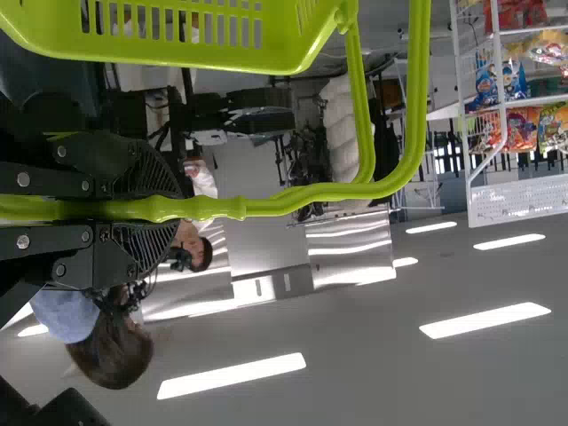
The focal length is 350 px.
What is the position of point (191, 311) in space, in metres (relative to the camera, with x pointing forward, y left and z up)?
(3.981, 1.053, -1.172)

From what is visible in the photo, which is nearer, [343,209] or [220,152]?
[343,209]

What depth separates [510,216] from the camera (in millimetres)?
1685

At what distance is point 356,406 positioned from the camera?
240.6 centimetres

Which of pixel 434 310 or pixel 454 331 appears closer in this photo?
pixel 454 331

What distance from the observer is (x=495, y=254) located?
535.0 centimetres

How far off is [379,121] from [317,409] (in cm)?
263.6

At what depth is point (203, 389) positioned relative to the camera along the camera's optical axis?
2770mm

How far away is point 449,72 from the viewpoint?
10.101 feet

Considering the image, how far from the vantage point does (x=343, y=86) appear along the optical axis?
3.294 metres

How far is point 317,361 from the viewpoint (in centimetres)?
305.7

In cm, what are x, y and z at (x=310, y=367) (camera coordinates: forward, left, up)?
(296.1, -22.9, -135.1)

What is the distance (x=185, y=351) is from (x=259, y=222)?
1.889 m

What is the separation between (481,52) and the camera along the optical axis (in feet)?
4.938

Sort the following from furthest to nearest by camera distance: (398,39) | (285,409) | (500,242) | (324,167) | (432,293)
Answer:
1. (500,242)
2. (432,293)
3. (324,167)
4. (398,39)
5. (285,409)

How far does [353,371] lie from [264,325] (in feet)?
4.518

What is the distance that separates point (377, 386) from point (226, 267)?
202.1cm
